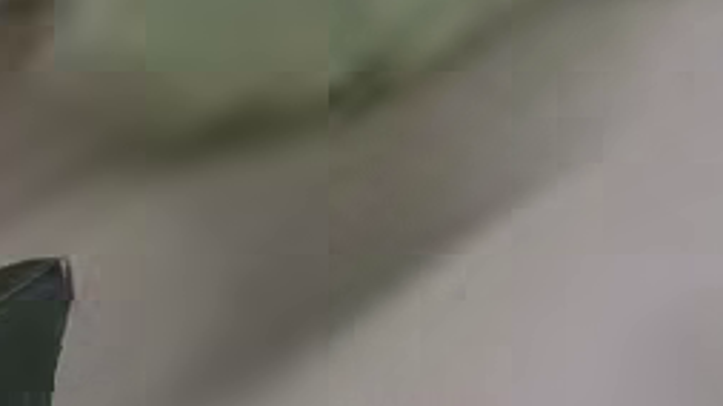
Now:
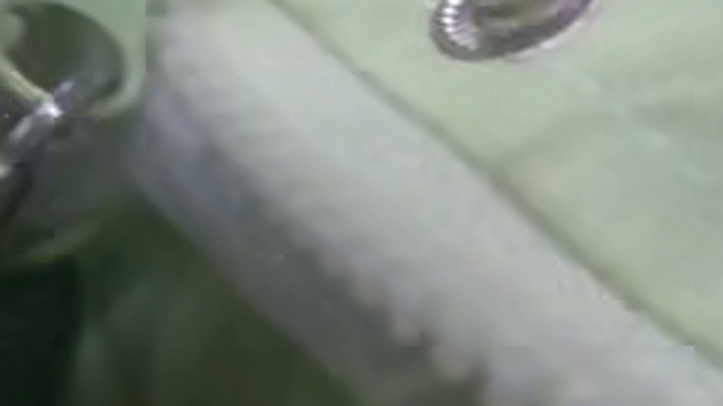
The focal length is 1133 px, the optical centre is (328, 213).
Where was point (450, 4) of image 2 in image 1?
out of view
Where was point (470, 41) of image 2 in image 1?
out of view
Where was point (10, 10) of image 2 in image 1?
out of view
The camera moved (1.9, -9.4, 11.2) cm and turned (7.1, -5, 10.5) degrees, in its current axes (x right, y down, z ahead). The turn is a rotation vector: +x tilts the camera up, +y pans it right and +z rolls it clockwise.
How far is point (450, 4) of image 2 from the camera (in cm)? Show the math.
Match in image 1: out of view, so can't triangulate
Estimated depth ≈ 7.7 cm
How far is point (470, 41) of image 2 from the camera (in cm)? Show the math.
Match in image 1: out of view, so can't triangulate
Estimated depth ≈ 7.5 cm
